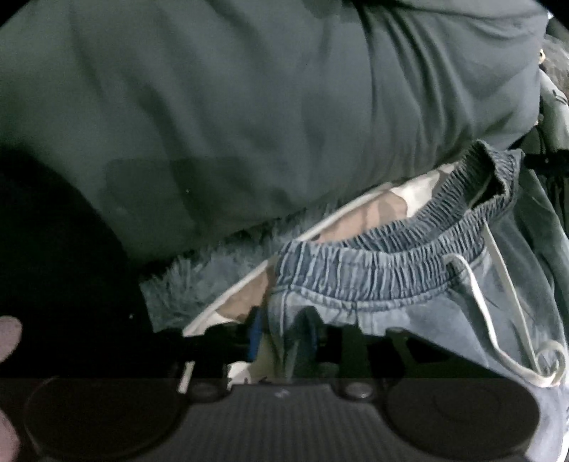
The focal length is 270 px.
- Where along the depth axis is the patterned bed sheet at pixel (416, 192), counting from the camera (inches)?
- 10.4 inches
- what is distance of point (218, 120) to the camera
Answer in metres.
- 0.121 metres
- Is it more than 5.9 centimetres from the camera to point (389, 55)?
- Yes
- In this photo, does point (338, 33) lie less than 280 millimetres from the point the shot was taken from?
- Yes
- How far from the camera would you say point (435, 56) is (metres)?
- 0.150 metres
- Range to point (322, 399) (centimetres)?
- 5.4 centimetres
